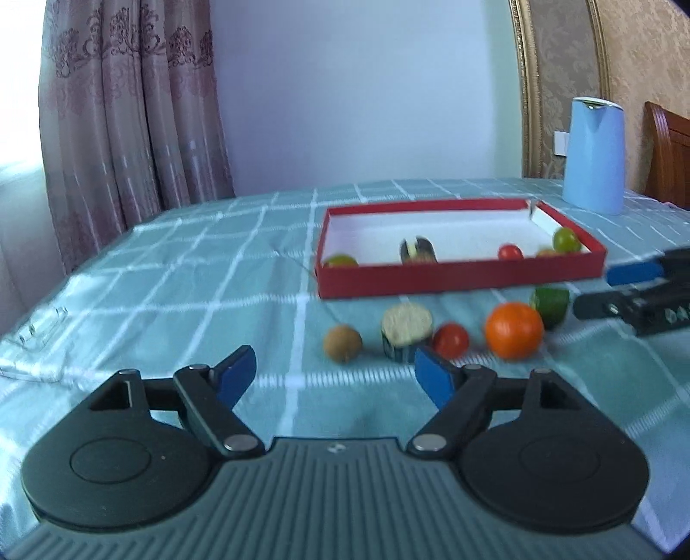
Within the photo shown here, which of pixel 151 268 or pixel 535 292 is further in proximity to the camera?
pixel 151 268

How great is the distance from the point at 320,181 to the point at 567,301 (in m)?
1.180

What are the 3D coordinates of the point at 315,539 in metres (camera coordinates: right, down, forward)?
(-0.003, 0.041, 0.037)

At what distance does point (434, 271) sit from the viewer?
26.7cm

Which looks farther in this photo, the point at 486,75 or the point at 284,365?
the point at 486,75

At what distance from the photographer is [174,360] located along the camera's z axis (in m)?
0.222

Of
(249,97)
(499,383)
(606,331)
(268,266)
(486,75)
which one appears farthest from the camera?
(249,97)

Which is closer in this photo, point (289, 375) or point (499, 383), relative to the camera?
point (499, 383)

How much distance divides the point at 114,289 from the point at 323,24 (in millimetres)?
1198

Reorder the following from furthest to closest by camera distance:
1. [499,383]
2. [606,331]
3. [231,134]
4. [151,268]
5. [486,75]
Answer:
[231,134] → [486,75] → [151,268] → [606,331] → [499,383]

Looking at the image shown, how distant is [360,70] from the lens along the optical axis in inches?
41.16

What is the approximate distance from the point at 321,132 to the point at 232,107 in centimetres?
41.9

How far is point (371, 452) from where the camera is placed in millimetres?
58

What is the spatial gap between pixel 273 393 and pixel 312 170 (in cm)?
119.2

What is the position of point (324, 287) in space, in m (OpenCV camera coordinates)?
(-0.011, 0.013, 0.280)

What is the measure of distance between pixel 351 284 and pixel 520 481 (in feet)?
0.780

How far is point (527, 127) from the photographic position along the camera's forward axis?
895mm

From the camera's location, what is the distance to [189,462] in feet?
0.167

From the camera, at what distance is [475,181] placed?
2.316 ft

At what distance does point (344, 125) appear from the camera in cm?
116.0

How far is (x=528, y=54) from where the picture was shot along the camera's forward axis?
2.508 ft

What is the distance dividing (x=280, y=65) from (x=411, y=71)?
515mm

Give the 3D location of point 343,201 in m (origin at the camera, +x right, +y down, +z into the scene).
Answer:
(0.013, -0.133, 0.588)
